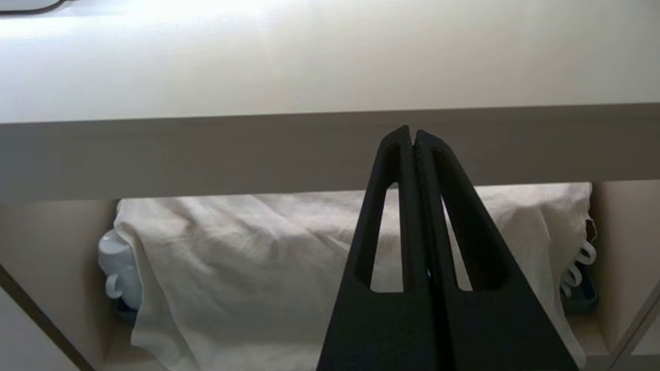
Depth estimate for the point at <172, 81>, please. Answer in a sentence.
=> The distance from the camera to the point at <172, 81> is 46.6 centimeters.
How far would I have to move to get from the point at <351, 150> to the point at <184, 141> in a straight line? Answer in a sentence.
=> As the crow flies, the point at <351, 150> to the point at <184, 141> is 14.6 centimeters.
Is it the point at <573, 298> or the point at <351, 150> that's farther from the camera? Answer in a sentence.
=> Between the point at <351, 150> and the point at <573, 298>, the one that lies farther from the camera is the point at <573, 298>.
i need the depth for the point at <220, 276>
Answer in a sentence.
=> Measured from the camera, the point at <220, 276> is 77.5 centimeters away.
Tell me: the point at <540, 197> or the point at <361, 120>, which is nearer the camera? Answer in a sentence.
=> Of the two, the point at <540, 197> and the point at <361, 120>, the one nearest the camera is the point at <361, 120>.
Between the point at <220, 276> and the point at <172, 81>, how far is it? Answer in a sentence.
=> The distance of the point at <172, 81> from the point at <220, 276> is about 38.9 centimeters.
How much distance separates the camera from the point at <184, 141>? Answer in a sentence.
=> From the viewpoint of this photo, the point at <184, 141> is 44.0 centimeters away.
